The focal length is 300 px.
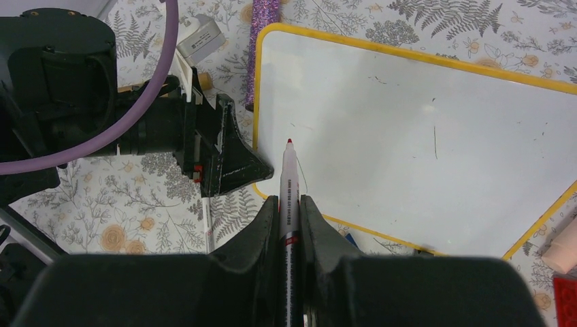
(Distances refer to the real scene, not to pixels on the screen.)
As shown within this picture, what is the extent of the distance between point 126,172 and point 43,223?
15.0 cm

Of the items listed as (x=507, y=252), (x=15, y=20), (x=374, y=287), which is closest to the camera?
(x=374, y=287)

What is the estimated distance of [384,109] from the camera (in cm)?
26.4

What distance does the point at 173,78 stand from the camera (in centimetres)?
29.1

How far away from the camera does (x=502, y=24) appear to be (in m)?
0.411

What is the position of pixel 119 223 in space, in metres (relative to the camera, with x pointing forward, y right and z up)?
(0.426, -0.251, -0.083)

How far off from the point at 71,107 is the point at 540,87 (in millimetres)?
352

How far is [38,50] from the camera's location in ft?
0.601

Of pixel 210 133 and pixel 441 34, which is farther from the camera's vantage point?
pixel 441 34

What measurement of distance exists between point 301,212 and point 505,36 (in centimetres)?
45.6

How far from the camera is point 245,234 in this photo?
0.313ft

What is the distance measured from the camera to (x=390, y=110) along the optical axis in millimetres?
262

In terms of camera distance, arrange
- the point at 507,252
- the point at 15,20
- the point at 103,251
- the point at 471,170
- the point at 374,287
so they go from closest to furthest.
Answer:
the point at 374,287
the point at 15,20
the point at 471,170
the point at 507,252
the point at 103,251

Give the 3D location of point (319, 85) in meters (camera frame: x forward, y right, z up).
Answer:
(0.272, 0.026, 0.075)

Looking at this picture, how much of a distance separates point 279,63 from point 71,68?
160 millimetres

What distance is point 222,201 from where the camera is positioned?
41.1 centimetres

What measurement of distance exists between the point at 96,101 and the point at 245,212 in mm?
229

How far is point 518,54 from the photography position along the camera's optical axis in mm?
399

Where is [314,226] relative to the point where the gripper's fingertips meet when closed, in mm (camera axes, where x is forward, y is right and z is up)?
(-48, 9, -2)

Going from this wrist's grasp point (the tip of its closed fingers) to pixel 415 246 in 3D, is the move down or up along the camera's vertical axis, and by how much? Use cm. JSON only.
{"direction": "down", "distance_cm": 7.5}

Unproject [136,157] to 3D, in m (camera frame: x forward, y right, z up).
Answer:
(0.446, -0.236, 0.014)

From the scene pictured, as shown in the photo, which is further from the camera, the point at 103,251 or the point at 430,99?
the point at 103,251

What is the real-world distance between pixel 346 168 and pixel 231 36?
1.004 feet

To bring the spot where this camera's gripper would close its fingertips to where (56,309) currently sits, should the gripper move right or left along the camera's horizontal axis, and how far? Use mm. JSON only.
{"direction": "left", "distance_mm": 24}

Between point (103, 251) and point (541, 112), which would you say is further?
point (103, 251)

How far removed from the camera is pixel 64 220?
440 millimetres

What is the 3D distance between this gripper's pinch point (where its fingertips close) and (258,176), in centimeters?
18.4
